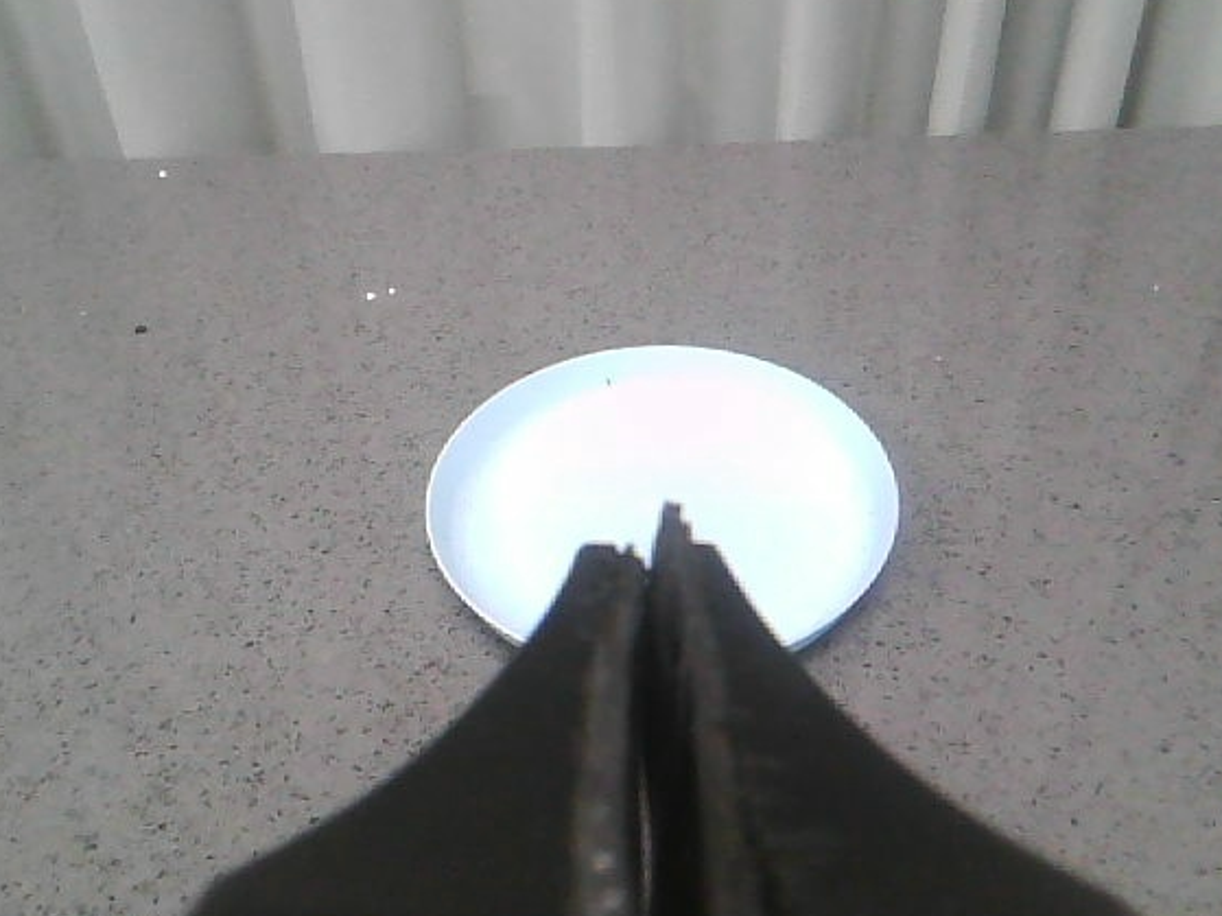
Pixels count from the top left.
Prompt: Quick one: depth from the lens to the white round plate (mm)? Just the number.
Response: 459

